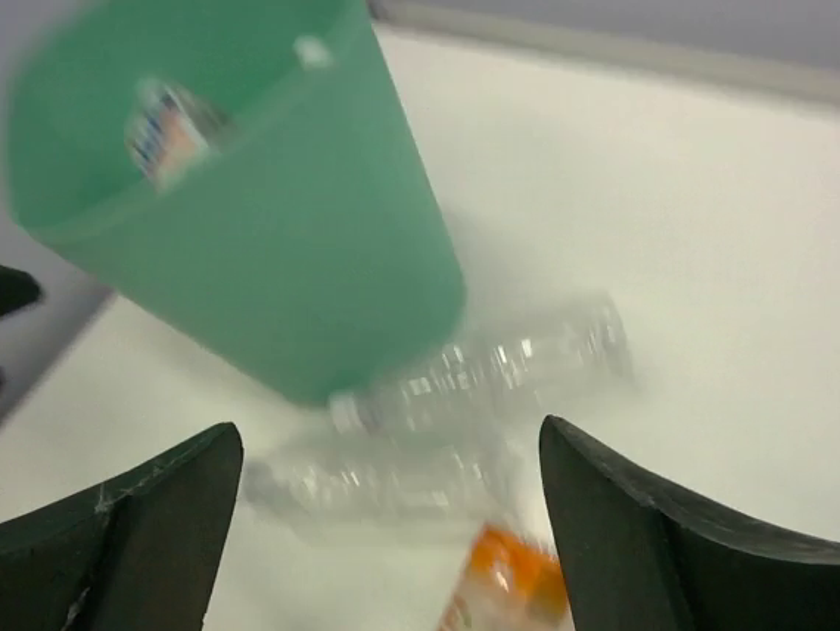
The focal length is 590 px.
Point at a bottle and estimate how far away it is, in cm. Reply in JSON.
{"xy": [526, 367], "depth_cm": 43.2}
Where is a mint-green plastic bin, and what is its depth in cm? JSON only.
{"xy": [296, 251], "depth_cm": 30.1}
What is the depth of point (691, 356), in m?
0.41
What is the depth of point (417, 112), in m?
0.64
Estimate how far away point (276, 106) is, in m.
0.25
